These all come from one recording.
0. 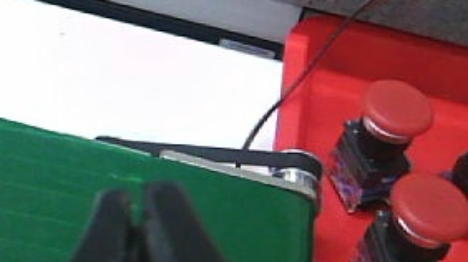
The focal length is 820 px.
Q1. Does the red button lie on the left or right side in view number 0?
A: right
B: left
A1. A

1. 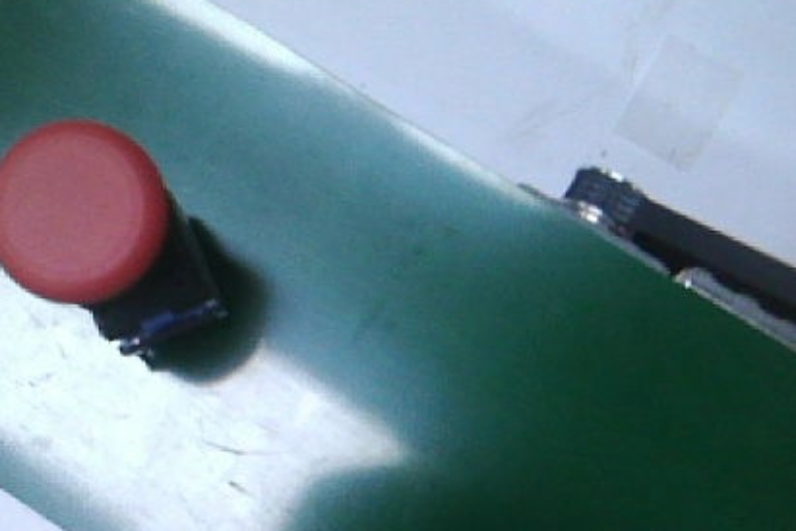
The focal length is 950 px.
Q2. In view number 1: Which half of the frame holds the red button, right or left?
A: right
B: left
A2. B

